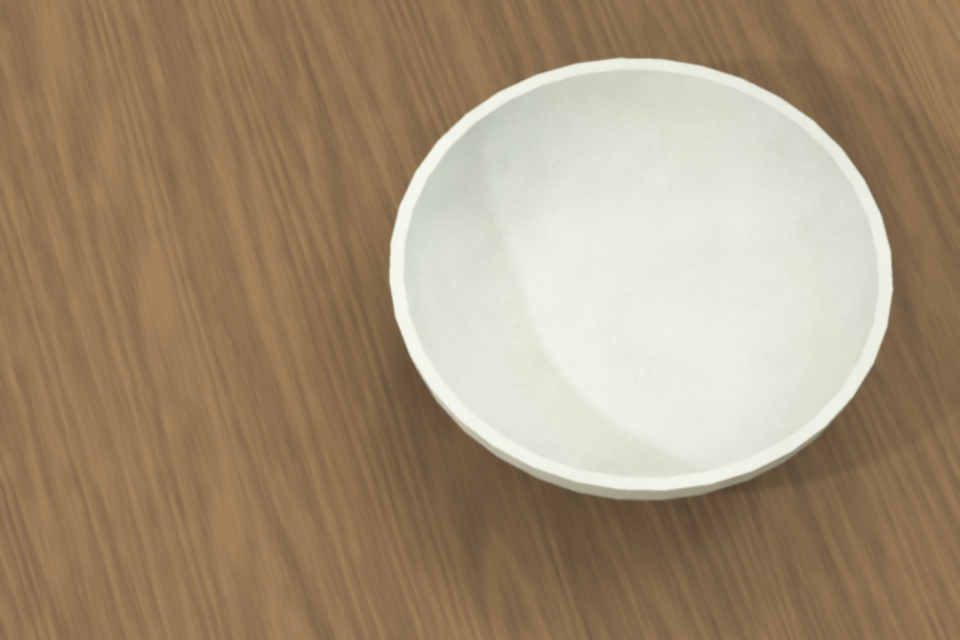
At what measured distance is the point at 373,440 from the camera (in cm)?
75.5

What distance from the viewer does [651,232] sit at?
779 mm

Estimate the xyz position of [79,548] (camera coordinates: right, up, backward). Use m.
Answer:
(-0.091, -0.052, -0.741)

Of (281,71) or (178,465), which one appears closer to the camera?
(178,465)

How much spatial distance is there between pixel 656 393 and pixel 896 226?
0.08 metres

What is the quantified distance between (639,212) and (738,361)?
0.150 ft

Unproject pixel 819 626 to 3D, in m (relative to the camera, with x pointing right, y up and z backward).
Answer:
(0.076, -0.069, -0.732)

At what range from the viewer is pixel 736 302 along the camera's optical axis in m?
0.77

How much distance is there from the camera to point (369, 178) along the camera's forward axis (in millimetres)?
791

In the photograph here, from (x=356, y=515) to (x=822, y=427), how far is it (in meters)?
0.11

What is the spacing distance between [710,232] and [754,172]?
18mm

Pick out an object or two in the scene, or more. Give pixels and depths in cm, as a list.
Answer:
- bowl (640, 278): 77.2 cm

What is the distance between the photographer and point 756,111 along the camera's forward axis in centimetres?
76.4

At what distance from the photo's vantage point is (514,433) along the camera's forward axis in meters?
0.74

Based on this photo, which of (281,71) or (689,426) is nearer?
(689,426)

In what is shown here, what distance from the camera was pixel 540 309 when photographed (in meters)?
0.77

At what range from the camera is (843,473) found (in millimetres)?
752
